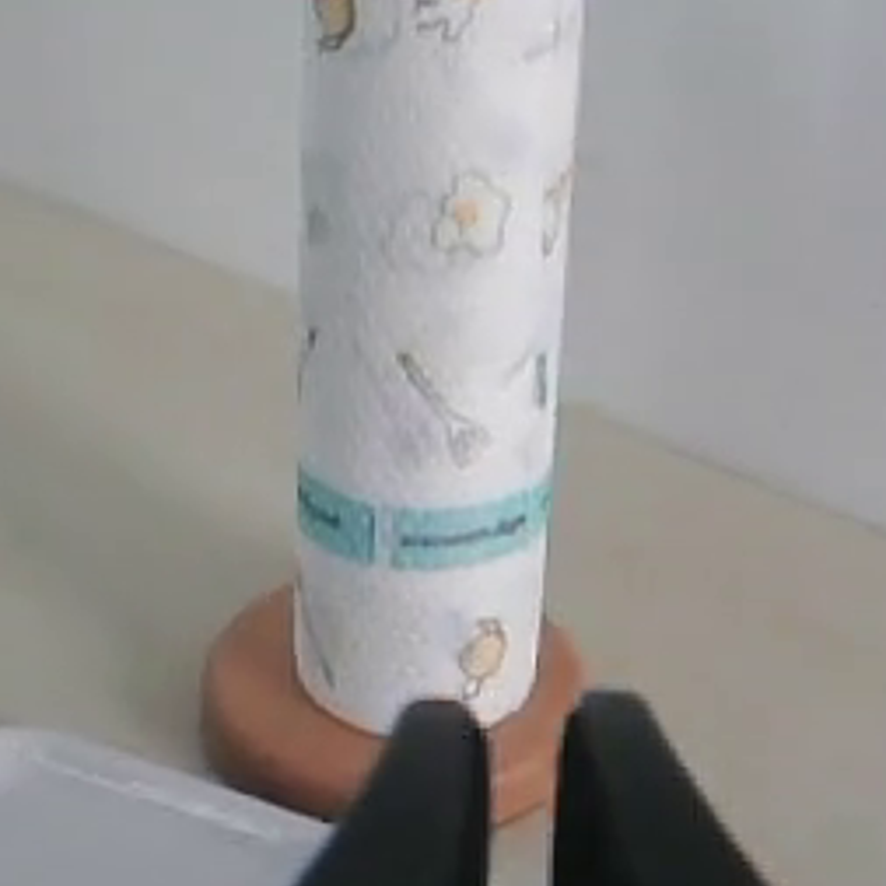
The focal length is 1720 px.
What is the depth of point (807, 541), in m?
0.72
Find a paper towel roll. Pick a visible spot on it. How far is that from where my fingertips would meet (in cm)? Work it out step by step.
Where the fingertips would meet: at (533, 816), depth: about 12.0 cm
Paper towel roll: at (443, 36), depth: about 44.7 cm
Ahead = object depth - fingertip depth = 44.7 - 12.0 = 32.7 cm
Right of the fingertips: about -2.5 cm
Down from the fingertips: about -11.5 cm
Total distance = sqrt(ahead^2 + right^2 + down^2) = sqrt(32.7^2 + (-2.5)^2 + (-11.5)^2) = 34.8 cm
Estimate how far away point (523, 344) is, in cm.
50.1
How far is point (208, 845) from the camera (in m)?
0.52
